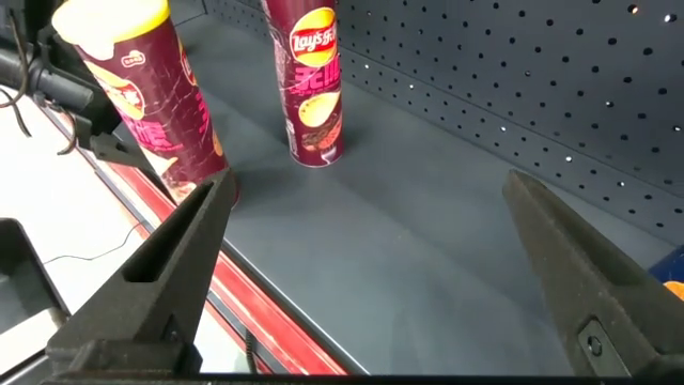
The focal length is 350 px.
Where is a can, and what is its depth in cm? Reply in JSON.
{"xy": [302, 21], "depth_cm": 26.6}
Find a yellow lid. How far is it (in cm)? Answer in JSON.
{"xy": [108, 21], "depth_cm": 20.6}
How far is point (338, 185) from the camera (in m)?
0.385
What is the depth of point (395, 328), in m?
0.284
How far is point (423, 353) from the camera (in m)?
0.272
